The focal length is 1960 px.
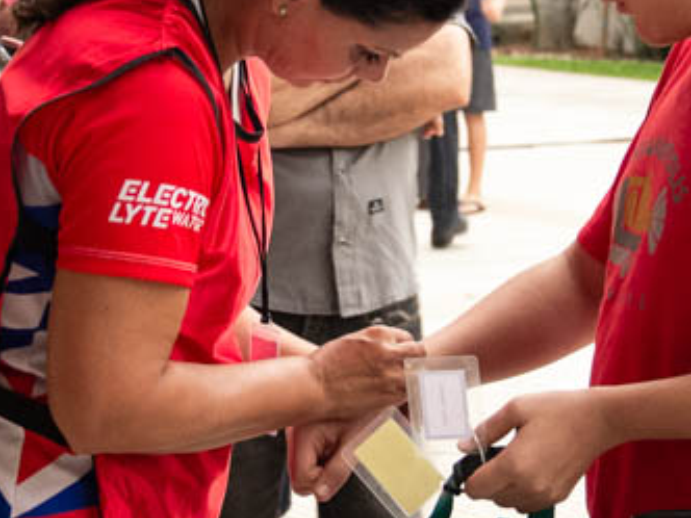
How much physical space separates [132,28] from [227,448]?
1.81 feet

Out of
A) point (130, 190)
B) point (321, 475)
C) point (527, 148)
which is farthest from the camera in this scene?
point (527, 148)

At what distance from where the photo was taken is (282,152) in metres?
4.41

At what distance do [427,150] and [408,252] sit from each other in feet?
20.6

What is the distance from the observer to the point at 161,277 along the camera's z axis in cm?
212

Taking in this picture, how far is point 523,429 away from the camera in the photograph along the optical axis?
90.8 inches

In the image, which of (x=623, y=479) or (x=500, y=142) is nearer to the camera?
(x=623, y=479)

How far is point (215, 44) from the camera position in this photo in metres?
2.33

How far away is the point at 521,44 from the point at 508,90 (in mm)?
6967

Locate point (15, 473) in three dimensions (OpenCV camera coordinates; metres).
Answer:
(-0.38, 0.25, 2.30)

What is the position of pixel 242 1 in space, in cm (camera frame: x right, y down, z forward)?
(-12, -31, 232)

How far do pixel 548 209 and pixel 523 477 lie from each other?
10108mm

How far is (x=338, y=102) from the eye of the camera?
170 inches

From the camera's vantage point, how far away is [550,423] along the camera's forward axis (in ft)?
7.49

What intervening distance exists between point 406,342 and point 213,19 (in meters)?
0.45

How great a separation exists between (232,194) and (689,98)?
1.92ft

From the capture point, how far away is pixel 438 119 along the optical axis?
15.6ft

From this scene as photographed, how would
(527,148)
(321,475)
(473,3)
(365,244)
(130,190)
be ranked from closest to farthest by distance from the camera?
(130,190), (321,475), (365,244), (473,3), (527,148)

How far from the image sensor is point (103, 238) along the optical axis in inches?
82.8

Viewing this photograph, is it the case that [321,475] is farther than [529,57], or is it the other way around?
[529,57]

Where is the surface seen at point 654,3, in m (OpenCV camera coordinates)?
(0.37, -0.31, 2.34)

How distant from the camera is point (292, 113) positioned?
431cm
